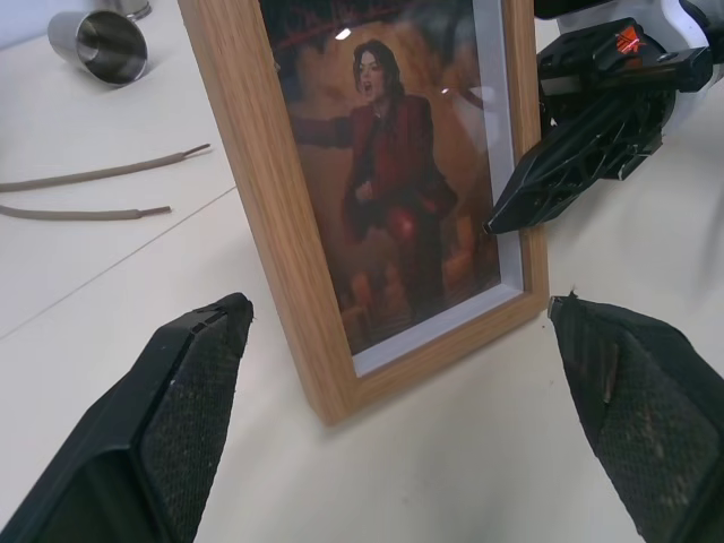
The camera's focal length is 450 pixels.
What depth would a depth sensor at the camera report for the spot at pixel <391, 430> (m)?
Answer: 0.180 m
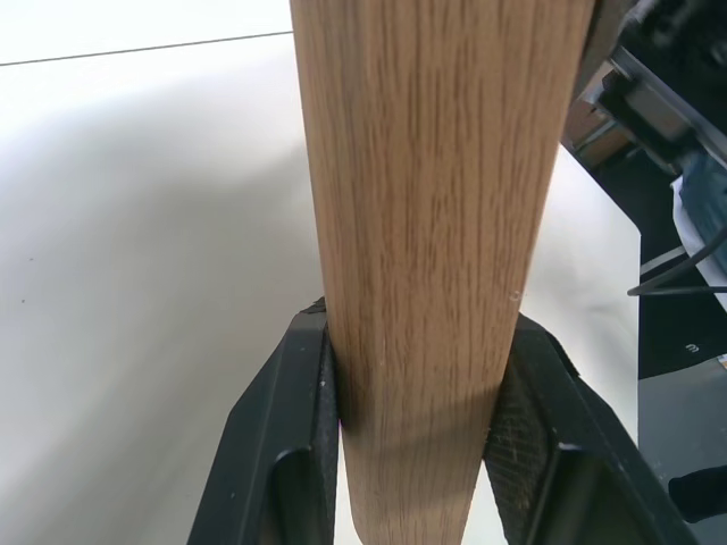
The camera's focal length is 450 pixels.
What depth would a depth sensor at the camera report for the spot at pixel <652, 102> (m)?
Answer: 0.135 m
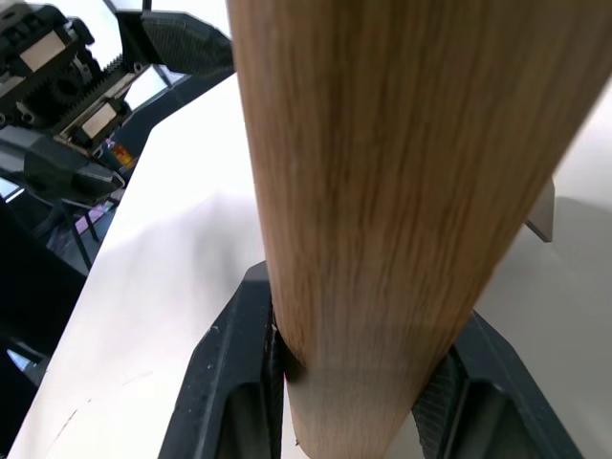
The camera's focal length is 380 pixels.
What depth would a depth sensor at the camera report for the spot at pixel <54, 119> (m)?
Answer: 0.166 m
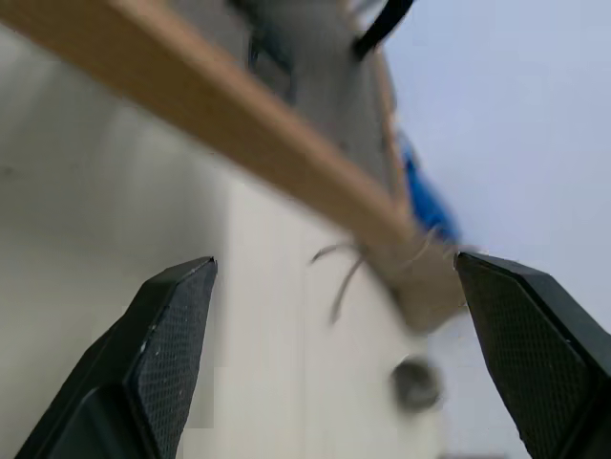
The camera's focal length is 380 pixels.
What depth would a depth sensor at the camera report for the spot at pixel <543, 361> (m)?
Answer: 0.066 m
